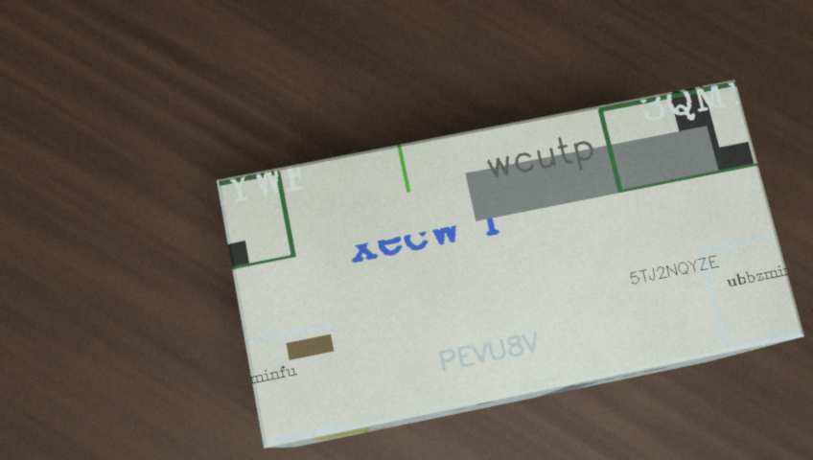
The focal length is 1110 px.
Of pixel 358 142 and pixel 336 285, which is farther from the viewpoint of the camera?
pixel 358 142

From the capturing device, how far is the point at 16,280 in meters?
0.319

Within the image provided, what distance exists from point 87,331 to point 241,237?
0.096m

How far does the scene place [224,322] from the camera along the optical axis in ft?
1.042

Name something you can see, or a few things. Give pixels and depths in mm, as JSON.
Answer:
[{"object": "box", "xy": [503, 264], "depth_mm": 243}]

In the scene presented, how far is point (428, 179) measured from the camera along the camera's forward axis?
0.807 ft

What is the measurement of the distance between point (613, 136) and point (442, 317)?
56 millimetres

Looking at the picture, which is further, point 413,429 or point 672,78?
point 672,78

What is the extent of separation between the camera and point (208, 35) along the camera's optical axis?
0.334 m

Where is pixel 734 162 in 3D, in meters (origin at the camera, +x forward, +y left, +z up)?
(0.248, -0.073, 0.015)

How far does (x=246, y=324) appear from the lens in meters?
0.239

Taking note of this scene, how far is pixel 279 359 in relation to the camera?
23.8 centimetres

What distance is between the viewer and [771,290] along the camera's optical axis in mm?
242

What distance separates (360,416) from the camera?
236 millimetres

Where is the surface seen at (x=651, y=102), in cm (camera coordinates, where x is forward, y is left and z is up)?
(25.0, -5.5, 2.9)

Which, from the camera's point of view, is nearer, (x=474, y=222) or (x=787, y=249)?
(x=474, y=222)

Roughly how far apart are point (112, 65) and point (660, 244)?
6.95 inches

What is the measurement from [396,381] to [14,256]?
141mm
